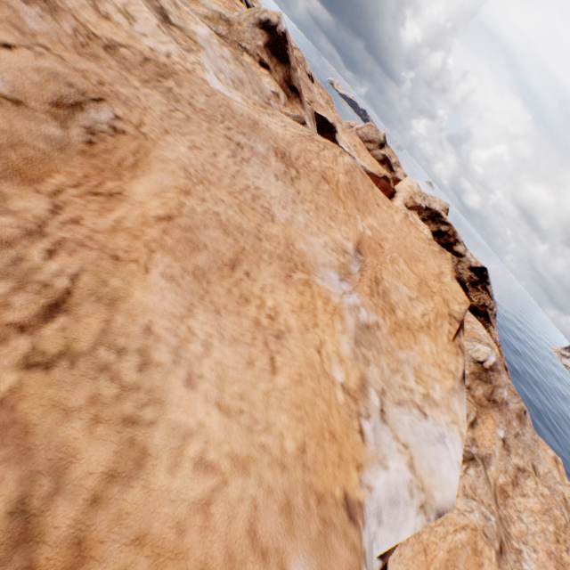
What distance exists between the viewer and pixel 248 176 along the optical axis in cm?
631

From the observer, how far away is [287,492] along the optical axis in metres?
2.53

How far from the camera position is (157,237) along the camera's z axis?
12.7ft

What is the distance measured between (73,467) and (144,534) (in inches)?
25.9

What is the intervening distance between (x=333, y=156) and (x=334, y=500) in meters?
8.72

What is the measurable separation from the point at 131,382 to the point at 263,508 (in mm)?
1487

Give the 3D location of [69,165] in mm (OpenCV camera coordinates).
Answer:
(-3093, -1716, 4082)

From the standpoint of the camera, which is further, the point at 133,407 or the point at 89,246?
the point at 89,246

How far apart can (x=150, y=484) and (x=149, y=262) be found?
95.8 inches

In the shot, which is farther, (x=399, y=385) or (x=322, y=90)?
(x=322, y=90)

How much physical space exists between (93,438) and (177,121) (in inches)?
228

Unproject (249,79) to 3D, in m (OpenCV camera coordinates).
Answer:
(-1.35, -7.88, 10.95)

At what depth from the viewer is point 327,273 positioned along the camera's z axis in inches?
235

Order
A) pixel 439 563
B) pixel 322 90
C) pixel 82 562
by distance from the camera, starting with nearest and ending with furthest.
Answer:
pixel 82 562
pixel 439 563
pixel 322 90

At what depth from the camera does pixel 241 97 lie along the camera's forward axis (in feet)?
29.3

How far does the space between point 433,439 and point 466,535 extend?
13.1m

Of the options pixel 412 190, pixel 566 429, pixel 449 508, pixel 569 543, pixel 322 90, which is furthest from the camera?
pixel 566 429

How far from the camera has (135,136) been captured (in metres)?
4.73

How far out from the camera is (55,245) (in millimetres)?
3049

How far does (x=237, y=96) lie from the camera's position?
8.55 metres

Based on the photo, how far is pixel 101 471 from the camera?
1959mm

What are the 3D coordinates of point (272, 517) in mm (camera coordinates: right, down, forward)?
(-96, 1848, 2270)
